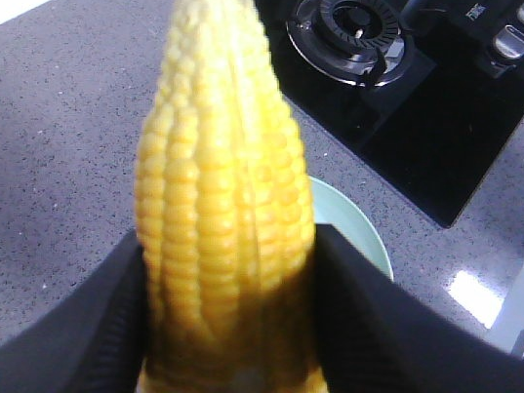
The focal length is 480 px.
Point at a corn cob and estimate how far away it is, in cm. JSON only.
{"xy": [221, 218], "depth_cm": 9.6}
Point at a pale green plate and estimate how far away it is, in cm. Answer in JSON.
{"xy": [352, 228], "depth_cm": 48.4}
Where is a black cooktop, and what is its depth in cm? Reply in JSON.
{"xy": [416, 130], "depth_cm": 59.1}
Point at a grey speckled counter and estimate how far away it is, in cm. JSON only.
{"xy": [26, 149], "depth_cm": 47.4}
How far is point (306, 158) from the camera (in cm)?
53.8
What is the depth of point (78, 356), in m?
0.068
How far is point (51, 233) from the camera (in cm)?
43.7
